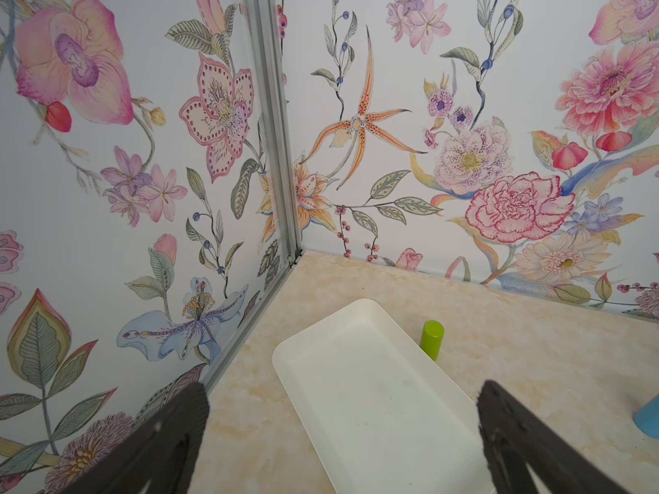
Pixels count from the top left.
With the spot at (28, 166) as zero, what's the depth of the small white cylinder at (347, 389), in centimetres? I can't tell, because I don't see any small white cylinder.
Estimate depth: the spot at (431, 303). Give it in centimetres. 51.7 centimeters.
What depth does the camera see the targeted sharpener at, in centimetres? This photo doesn't show any targeted sharpener.
